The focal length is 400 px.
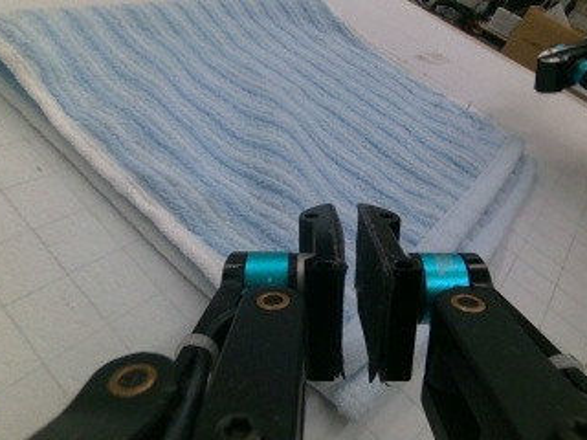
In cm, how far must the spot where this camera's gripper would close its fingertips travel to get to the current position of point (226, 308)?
4.7

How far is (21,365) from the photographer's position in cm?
11.0

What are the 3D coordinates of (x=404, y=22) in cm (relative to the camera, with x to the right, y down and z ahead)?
(13.5, -23.9, 47.4)

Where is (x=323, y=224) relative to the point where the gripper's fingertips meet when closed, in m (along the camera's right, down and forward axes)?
(-0.007, -0.005, -0.019)

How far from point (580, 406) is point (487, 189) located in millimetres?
226

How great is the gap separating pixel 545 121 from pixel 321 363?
408mm

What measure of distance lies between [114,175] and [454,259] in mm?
139

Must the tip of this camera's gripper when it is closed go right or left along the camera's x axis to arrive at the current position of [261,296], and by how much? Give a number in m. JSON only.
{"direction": "left", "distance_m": 0.020}

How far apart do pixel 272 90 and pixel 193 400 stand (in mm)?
229

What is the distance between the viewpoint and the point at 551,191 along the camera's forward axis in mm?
279

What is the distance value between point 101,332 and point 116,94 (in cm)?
13.6

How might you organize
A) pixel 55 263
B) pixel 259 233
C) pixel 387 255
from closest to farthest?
pixel 387 255
pixel 55 263
pixel 259 233

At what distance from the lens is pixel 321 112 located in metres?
0.256

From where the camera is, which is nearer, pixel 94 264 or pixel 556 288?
pixel 94 264

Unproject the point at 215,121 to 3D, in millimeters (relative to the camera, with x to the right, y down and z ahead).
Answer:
(-42, -53, 214)

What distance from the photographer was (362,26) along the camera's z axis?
416 millimetres

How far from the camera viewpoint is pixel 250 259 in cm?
8.5

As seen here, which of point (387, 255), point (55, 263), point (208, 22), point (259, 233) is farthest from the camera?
point (208, 22)

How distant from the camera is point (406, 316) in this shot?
0.077 metres

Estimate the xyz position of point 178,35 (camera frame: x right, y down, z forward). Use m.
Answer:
(-0.077, -0.125, 0.269)

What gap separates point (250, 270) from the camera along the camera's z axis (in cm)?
8.3

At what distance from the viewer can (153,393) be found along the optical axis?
0.052 meters

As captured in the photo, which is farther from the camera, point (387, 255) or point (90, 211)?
point (90, 211)

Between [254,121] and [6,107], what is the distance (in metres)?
0.115

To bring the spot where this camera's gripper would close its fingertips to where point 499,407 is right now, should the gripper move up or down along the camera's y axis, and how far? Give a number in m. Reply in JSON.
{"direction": "down", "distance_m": 0.017}

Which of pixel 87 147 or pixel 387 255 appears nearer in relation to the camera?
pixel 387 255

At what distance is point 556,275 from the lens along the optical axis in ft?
0.689
